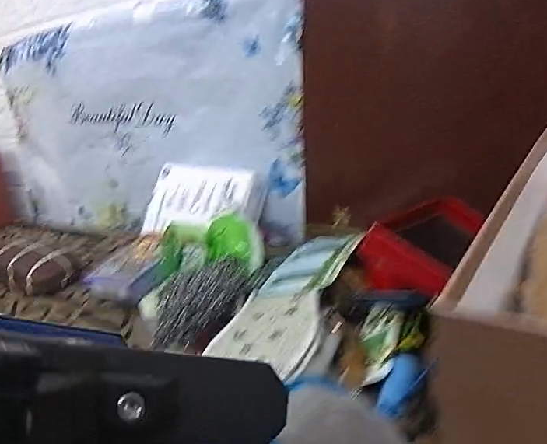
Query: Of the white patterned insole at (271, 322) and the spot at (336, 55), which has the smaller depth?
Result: The white patterned insole at (271, 322)
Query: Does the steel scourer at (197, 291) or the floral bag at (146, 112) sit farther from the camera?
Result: The floral bag
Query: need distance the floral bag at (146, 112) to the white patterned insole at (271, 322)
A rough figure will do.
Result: 33 cm
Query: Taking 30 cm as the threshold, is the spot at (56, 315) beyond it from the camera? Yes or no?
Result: Yes
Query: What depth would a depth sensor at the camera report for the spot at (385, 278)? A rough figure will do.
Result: 38 cm
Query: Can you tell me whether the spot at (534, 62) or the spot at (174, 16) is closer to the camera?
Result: The spot at (534, 62)
